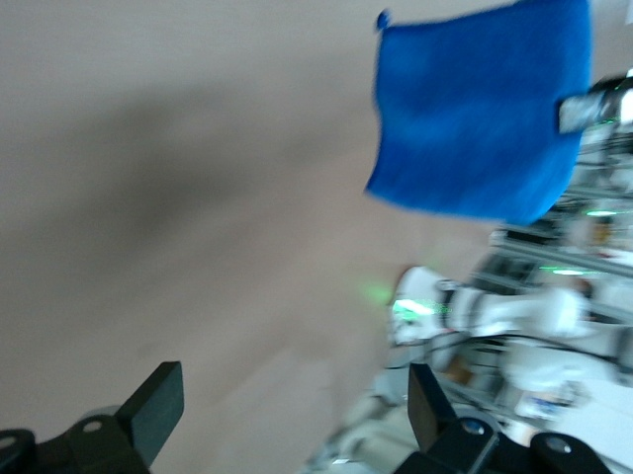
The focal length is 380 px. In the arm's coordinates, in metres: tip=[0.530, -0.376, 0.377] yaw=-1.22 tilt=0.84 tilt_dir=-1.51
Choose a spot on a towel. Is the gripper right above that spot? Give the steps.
Towel: pixel (471, 88)
Spot straight below the gripper: (54, 233)
Offset right in the picture ≈ 0.230 m
Offset up in the picture ≈ 0.132 m
Picture right, in the arm's axes = (cos(yaw), sin(yaw)) = (cos(-1.22), sin(-1.22)) = (0.344, -0.939)
Picture up, in the arm's axes = (-sin(yaw), cos(yaw)) = (0.939, 0.344)
Move = offset right * picture right + offset up * picture up = 0.230 * (0.344, -0.939) + 0.132 * (0.939, 0.344) = (0.203, -0.171) m
New position = tip + move = (0.530, -0.376) + (0.203, -0.171) = (0.733, -0.547) m
Distance to move = sqrt(0.203^2 + (-0.171)^2) = 0.265 m
Lined up (within 0.02 m)? 0.265 >= 0.02, so no
